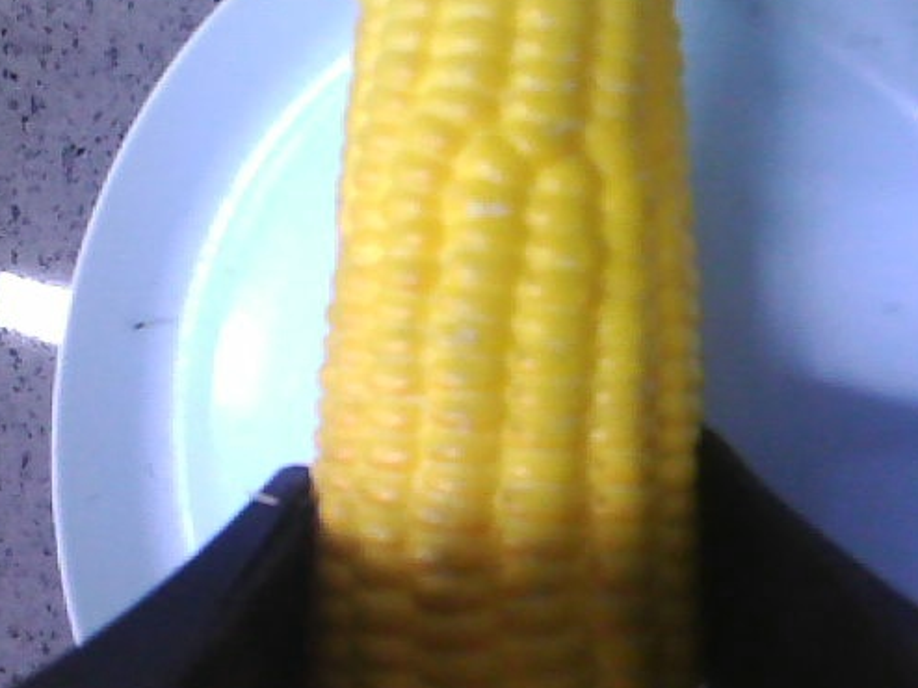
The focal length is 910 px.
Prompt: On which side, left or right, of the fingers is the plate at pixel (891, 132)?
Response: right

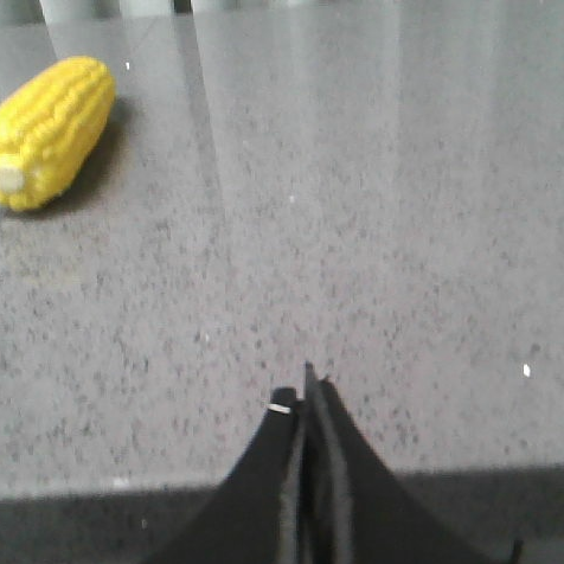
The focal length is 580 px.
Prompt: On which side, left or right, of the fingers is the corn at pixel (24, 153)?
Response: left

